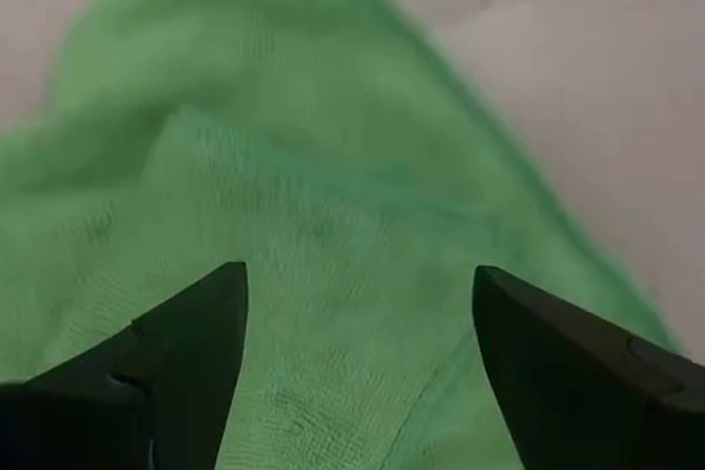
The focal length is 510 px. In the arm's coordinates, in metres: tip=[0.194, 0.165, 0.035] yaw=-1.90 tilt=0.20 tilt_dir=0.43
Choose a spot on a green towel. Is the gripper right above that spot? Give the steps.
Green towel: at (259, 131)
Going straight down, the gripper lands at: (370, 244)
Offset right in the picture ≈ -0.031 m
Offset up in the picture ≈ 0.029 m
Picture right, in the arm's axes = (cos(yaw), sin(yaw)) = (cos(-1.90), sin(-1.90)) = (-0.323, -0.946)
Picture up, in the arm's axes = (-sin(yaw), cos(yaw)) = (0.946, -0.323)
Move = offset right × picture right + offset up × picture up = -0.031 × (-0.323, -0.946) + 0.029 × (0.946, -0.323) = (0.037, 0.020) m
Goal = tip + move = (0.194, 0.165) + (0.037, 0.020) = (0.231, 0.185) m
Length of the move = √(0.037² + 0.020²) = 0.042 m
Lined up (within 0.02 m)? 0.042 ≥ 0.02, so no
